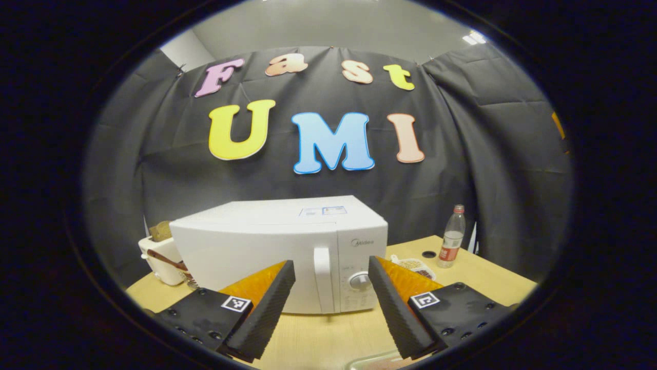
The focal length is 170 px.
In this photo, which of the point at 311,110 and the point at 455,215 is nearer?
the point at 455,215

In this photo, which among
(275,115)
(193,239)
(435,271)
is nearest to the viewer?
(193,239)

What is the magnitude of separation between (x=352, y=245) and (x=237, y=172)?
621 millimetres

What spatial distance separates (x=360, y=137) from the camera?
0.737 m

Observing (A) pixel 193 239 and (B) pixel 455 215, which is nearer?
(A) pixel 193 239

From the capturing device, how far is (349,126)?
0.730 metres

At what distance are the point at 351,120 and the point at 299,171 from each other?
379 millimetres

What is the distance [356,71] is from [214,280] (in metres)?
1.219

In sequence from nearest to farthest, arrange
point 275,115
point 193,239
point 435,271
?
1. point 193,239
2. point 435,271
3. point 275,115

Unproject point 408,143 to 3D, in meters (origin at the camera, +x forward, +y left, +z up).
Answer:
(0.763, -0.414, 0.270)

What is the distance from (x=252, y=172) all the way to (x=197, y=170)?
0.286 metres

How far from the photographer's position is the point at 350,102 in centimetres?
74.3

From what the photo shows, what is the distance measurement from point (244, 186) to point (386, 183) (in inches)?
25.50

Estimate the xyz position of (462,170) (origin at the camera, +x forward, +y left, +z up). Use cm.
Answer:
(71.3, -76.4, 11.5)

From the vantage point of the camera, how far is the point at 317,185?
711mm

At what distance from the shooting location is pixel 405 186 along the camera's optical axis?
0.744 meters

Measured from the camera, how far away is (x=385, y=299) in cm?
8.2

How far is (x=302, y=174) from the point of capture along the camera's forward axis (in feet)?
2.295

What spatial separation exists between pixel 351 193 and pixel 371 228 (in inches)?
20.04

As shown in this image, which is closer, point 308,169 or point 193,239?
point 193,239

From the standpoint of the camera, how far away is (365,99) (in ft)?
2.468

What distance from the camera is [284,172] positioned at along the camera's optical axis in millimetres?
684

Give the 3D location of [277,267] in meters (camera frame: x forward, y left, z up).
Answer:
(0.126, 0.046, -0.080)
